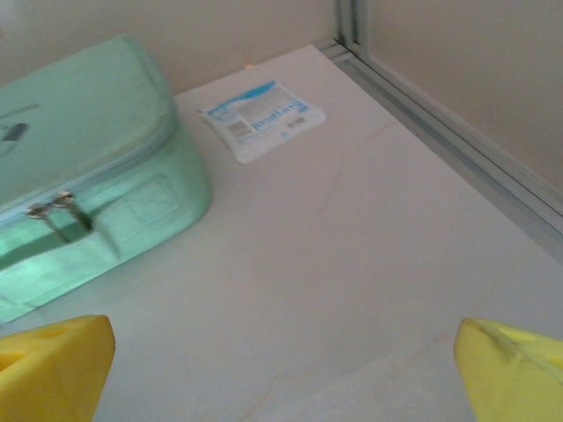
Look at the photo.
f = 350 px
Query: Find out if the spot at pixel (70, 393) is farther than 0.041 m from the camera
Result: Yes.
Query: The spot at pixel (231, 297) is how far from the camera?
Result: 0.235 m.
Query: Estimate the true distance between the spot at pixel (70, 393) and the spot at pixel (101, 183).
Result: 0.162 m.
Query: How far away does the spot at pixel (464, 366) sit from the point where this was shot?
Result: 0.091 m.
